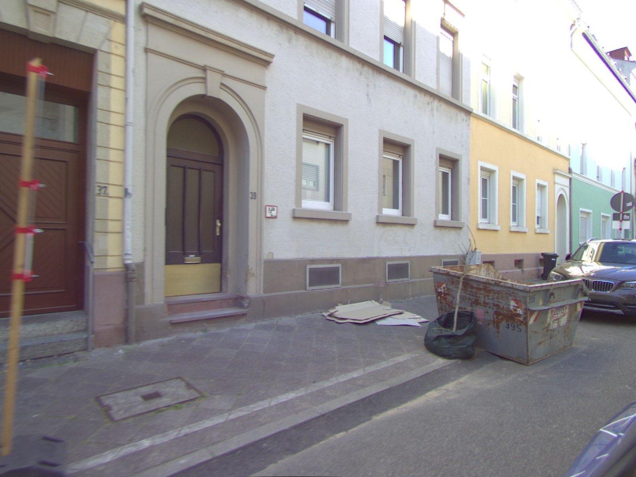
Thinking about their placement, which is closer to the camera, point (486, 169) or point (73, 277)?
point (73, 277)

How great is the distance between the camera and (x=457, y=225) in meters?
10.7

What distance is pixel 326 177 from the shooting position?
7.76m

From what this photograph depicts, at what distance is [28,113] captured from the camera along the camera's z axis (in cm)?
464

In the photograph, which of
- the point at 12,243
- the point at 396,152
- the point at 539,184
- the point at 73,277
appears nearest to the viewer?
the point at 12,243

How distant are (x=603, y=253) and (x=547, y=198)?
651 centimetres

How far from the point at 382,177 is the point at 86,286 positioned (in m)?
6.80

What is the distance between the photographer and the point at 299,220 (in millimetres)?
6880

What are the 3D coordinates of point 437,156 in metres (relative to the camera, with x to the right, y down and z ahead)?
(2.95, -1.97, 9.98)

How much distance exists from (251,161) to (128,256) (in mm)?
2335

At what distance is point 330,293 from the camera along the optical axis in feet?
23.8

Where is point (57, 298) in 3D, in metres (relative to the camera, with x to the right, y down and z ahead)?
(-3.36, 0.74, 4.90)

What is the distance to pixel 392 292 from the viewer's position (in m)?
8.61

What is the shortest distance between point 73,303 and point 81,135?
2.14 metres

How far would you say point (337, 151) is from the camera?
305 inches

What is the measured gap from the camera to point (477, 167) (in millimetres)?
11510

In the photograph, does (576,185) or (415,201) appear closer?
(415,201)

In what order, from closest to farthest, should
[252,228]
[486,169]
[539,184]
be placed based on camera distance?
[252,228] → [486,169] → [539,184]

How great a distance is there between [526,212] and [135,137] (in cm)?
1325

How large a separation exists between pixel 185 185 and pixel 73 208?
1562mm

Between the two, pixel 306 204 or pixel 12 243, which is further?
pixel 306 204

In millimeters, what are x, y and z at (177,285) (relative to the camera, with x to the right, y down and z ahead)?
(-2133, 679, 5878)

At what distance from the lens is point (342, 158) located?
764 centimetres
